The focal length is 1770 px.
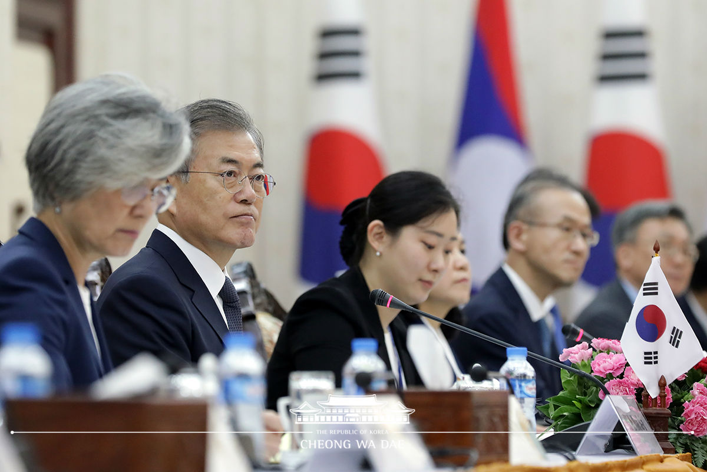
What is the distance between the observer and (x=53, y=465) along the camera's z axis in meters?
2.21

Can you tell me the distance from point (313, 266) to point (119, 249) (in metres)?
7.53

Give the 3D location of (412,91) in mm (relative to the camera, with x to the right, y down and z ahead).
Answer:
(393, -966, 11875)

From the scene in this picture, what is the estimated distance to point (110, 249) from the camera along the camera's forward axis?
3.05 meters

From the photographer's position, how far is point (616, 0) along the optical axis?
1060cm

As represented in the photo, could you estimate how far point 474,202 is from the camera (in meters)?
10.6

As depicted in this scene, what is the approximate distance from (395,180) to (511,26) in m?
6.10

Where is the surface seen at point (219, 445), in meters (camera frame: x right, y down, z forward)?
(-0.18, 0.28, 2.37)

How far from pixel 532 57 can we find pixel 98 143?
9.20 meters

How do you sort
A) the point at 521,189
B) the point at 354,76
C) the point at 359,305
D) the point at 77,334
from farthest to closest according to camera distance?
the point at 354,76, the point at 521,189, the point at 359,305, the point at 77,334

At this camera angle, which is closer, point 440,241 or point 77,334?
point 77,334

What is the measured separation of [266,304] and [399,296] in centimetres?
152

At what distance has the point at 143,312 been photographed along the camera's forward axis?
13.1ft

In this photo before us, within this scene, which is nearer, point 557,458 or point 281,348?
point 557,458

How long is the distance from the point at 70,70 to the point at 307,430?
876cm

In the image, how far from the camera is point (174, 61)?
1161cm

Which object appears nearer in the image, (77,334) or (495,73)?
(77,334)

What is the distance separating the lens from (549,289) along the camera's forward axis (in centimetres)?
743

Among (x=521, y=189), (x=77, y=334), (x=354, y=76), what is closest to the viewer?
(x=77, y=334)

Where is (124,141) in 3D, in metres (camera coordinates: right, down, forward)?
(-0.38, -0.16, 2.93)

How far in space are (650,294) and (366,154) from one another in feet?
20.7

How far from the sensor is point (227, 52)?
1179 centimetres

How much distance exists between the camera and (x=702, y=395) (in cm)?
411
